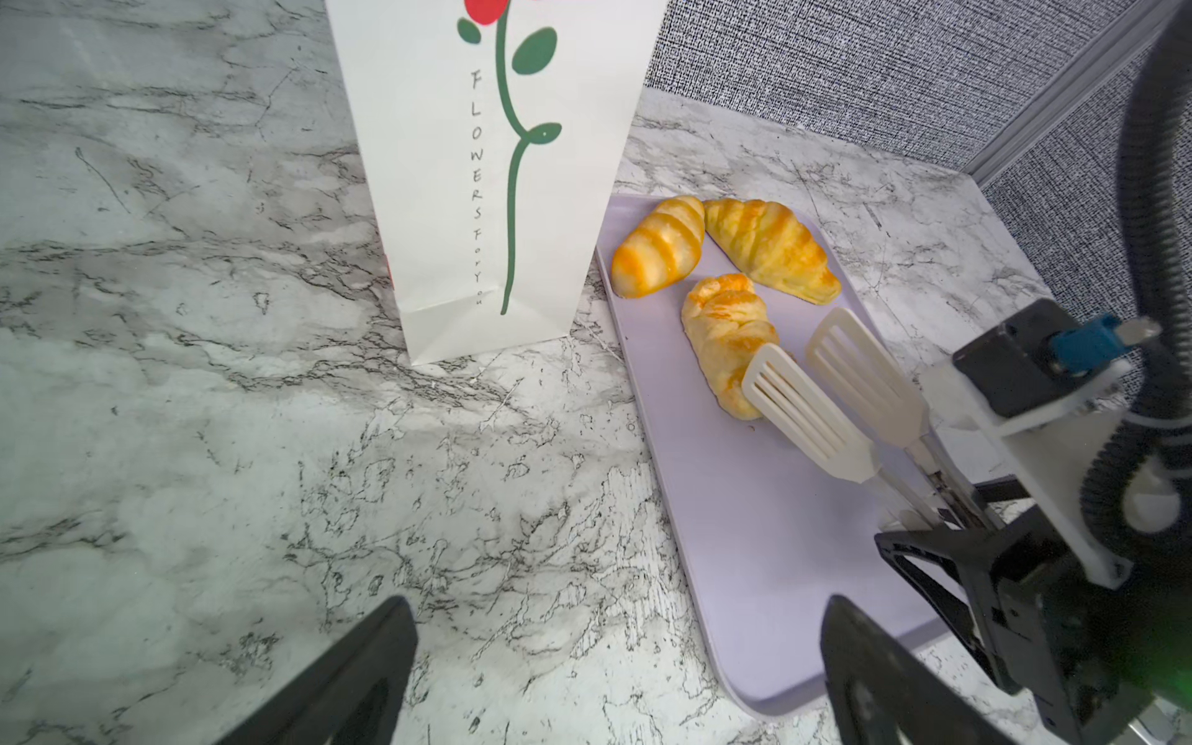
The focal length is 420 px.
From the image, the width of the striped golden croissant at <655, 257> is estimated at 5.5cm.
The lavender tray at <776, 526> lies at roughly 29.1cm from the camera.
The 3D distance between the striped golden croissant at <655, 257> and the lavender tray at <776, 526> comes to 20.6cm.
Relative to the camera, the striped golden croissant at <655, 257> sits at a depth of 33.0cm.
